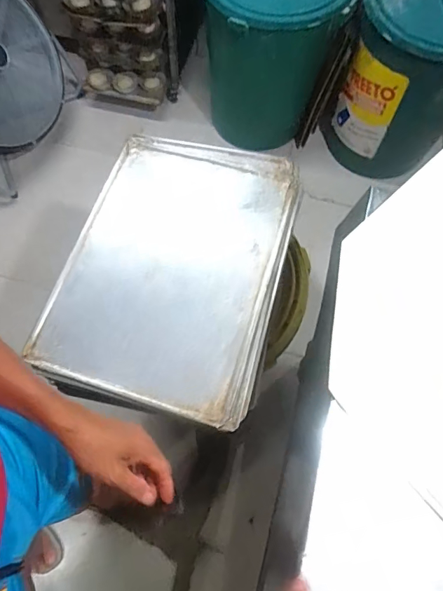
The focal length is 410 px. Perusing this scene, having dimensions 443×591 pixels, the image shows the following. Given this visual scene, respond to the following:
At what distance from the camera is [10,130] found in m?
1.586

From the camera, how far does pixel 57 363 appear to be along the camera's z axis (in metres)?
0.630

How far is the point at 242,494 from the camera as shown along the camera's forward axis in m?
1.179

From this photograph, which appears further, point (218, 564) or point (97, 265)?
point (218, 564)

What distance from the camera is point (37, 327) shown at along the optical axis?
0.650 m

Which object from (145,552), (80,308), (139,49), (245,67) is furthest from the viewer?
(139,49)

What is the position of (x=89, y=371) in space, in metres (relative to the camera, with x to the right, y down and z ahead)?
(-0.206, 0.118, 0.627)

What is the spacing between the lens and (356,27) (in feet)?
3.993

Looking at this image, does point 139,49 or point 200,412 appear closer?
point 200,412

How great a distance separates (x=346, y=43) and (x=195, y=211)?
0.881 m

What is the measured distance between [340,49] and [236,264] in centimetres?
96.6

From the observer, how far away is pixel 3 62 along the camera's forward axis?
135.4cm

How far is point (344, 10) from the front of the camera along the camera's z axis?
1.204 m

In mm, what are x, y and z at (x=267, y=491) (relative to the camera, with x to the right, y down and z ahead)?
(125, 550, 1161)

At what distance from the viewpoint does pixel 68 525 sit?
112.3 centimetres

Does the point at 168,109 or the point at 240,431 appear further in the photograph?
the point at 168,109

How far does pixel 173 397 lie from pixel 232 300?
180 millimetres

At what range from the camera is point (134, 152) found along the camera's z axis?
2.603 feet

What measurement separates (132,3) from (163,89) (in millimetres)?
324

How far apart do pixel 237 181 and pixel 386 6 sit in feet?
2.855

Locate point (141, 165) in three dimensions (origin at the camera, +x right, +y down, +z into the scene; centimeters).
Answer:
(-15.4, -24.7, 78.8)

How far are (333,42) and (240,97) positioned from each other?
347mm

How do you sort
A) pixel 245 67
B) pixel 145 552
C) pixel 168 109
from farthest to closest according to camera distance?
pixel 168 109 > pixel 245 67 > pixel 145 552
